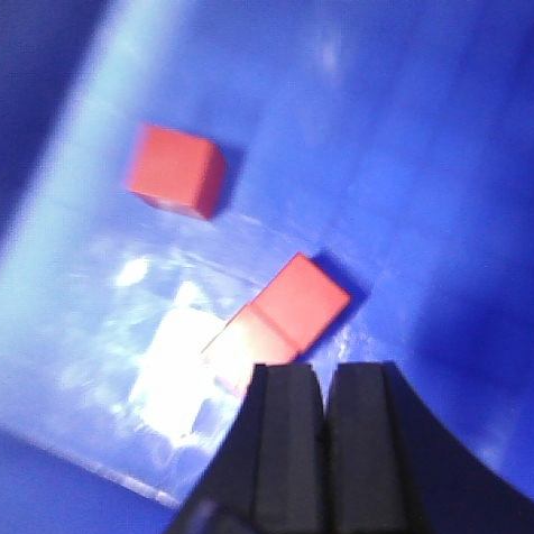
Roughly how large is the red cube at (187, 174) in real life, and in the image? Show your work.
Physical span: about 4.8 cm
Edges: (134, 160), (221, 183)
Span in pixels = sqrt((221 - 134)^2 + (183 - 160)^2) = 90 px
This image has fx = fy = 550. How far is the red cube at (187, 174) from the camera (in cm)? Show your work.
Depth = focal length * physical span / span in pixels = 550 * 4.8 / 90 = 29.3 cm
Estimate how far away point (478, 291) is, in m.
0.315
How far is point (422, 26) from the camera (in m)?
0.353
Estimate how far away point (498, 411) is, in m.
0.299
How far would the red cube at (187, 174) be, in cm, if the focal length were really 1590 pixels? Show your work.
Depth = focal length * physical span / span in pixels = 1590 * 4.8 / 90 = 84.8 cm
